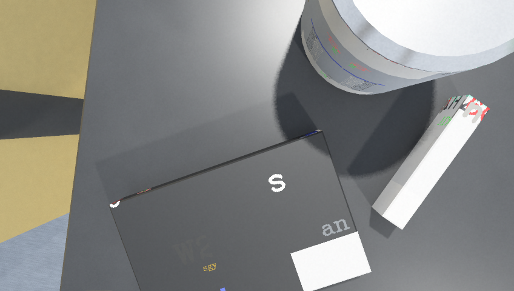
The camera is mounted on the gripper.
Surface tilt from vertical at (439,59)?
46 deg
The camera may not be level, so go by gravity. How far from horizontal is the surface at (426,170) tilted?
0 deg
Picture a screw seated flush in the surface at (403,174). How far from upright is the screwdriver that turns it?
90 deg
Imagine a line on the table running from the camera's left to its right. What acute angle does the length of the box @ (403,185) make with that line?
56 deg
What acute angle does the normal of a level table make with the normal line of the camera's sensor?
4 deg
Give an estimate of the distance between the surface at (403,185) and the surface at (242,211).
0.085m
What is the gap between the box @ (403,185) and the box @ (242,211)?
0.014m
